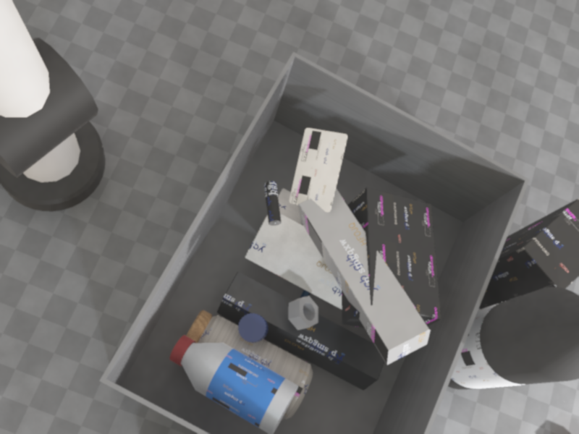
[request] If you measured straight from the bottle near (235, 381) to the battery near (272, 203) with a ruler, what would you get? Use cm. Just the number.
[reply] 19.7
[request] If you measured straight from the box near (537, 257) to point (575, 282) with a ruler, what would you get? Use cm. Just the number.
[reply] 23.5
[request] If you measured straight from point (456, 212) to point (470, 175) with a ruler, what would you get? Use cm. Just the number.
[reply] 10.7
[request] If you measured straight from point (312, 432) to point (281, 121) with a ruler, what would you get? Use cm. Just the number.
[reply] 39.9
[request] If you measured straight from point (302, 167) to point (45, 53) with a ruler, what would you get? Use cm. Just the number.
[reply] 28.7
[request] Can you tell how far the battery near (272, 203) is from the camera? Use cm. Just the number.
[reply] 72.4
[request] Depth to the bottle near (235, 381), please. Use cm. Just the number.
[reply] 65.3
